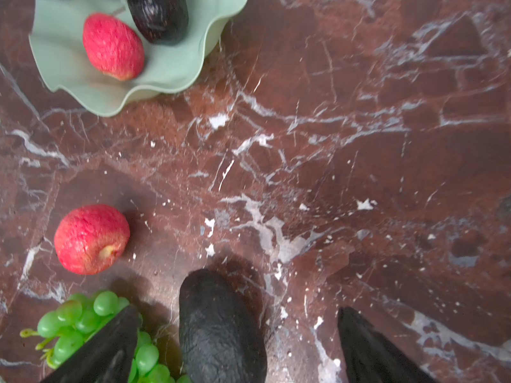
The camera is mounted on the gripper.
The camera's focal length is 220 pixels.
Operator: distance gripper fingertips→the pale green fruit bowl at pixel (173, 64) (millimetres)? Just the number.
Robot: 250
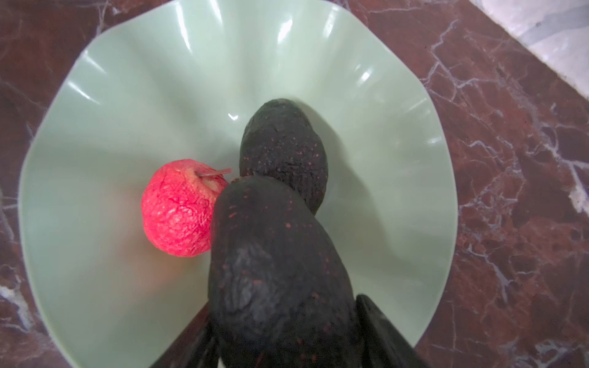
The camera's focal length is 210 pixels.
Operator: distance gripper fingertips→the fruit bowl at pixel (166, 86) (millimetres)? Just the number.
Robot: 144
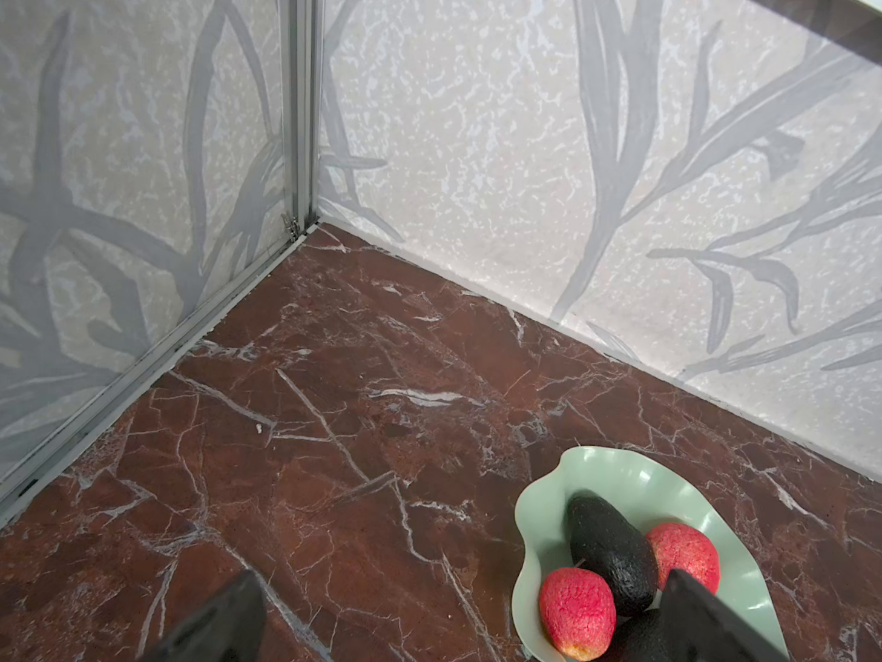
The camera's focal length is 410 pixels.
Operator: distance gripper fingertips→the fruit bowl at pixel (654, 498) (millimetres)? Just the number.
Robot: 355
